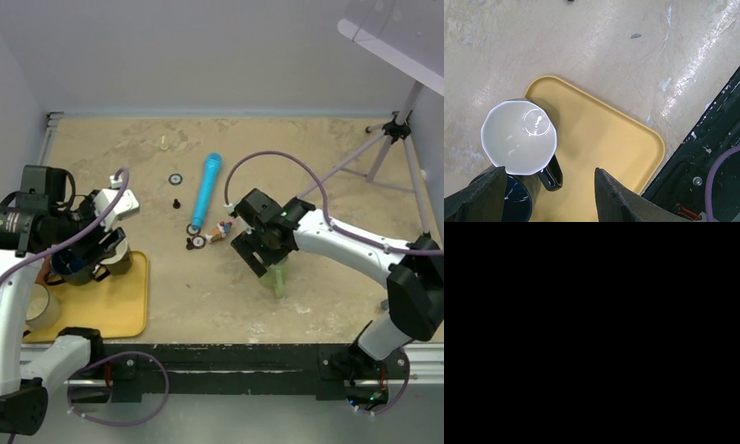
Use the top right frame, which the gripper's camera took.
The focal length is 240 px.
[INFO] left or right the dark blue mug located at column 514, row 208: Left.
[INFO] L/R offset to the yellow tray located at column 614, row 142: 8.5cm to the right.
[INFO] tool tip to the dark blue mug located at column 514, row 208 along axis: 6.9cm.
